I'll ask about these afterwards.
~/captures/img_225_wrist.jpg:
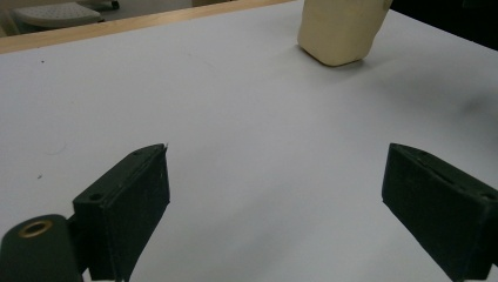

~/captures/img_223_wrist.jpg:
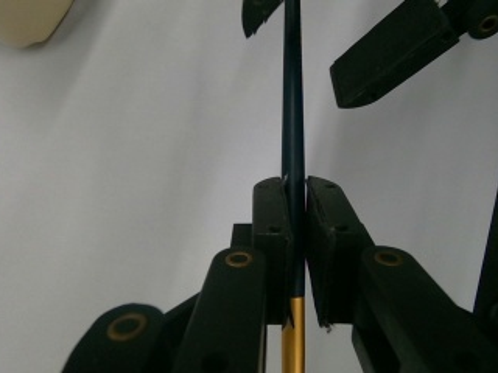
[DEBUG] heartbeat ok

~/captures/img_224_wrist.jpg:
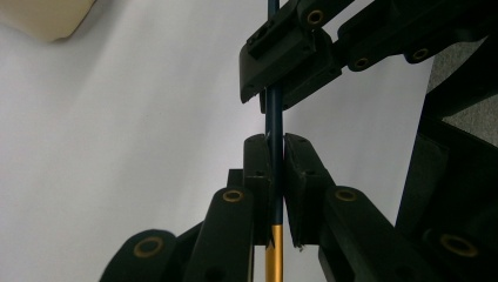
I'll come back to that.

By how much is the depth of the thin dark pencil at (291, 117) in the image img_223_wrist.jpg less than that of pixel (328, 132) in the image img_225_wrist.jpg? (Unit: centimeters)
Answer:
15.6
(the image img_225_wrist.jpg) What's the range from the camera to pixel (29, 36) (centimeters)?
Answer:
36.5
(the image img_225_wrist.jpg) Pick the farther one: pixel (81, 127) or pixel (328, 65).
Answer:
pixel (328, 65)
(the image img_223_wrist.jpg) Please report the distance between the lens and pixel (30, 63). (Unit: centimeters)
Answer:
21.0
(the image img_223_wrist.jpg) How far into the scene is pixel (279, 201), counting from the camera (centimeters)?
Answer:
8.8
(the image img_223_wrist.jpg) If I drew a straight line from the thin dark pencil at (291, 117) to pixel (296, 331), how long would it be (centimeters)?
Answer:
5.7
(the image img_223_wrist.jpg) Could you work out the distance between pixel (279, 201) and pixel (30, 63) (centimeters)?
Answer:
20.4
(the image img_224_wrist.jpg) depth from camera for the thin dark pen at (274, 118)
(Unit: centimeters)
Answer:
9.5
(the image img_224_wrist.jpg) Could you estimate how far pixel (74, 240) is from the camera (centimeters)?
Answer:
17.8
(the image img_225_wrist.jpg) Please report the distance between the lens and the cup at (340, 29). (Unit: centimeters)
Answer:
29.2
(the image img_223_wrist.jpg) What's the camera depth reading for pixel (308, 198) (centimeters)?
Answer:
9.4
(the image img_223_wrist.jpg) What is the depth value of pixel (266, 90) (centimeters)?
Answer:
20.6
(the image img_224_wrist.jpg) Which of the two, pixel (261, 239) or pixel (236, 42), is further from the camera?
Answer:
pixel (236, 42)
